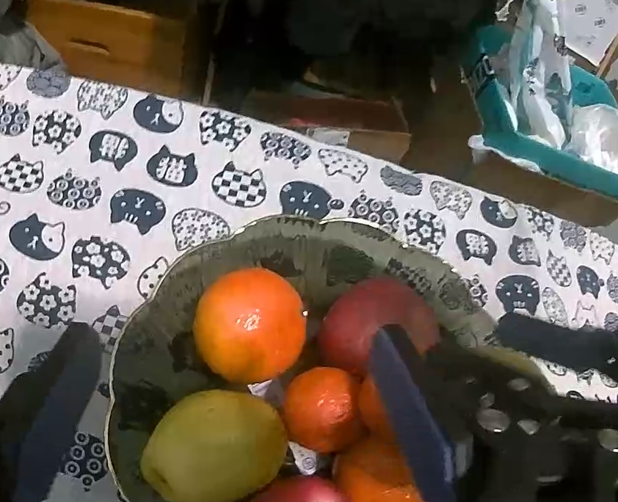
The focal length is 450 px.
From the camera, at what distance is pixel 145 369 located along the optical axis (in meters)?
0.256

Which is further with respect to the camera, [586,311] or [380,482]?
[586,311]

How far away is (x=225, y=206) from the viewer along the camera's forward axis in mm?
326

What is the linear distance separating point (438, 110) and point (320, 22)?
272 millimetres

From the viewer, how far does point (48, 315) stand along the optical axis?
9.95 inches

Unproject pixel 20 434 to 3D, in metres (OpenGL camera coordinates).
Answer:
(-0.051, -0.036, -0.066)

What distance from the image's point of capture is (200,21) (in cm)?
68.7

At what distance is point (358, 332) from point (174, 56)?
25.66 inches

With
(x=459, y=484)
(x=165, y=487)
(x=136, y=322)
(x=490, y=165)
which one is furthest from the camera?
(x=490, y=165)

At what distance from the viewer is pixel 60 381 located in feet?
0.280

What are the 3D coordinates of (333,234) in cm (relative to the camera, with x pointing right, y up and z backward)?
(1.8, 1.2, -33.2)

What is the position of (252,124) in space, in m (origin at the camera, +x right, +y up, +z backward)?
(-0.044, 0.102, -0.352)

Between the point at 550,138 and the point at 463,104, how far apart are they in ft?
0.467

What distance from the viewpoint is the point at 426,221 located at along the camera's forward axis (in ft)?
1.188

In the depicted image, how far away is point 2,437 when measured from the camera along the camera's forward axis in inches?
2.56

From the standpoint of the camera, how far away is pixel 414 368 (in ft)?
0.338

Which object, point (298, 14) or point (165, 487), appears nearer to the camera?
point (165, 487)

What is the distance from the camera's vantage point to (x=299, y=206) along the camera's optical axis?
1.118ft

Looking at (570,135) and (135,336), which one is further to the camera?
(570,135)

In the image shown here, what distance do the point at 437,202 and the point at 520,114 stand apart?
350mm

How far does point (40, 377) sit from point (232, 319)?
0.504ft

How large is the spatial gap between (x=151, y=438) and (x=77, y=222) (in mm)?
165

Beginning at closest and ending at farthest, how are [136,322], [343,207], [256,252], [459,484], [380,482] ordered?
[459,484], [380,482], [136,322], [256,252], [343,207]
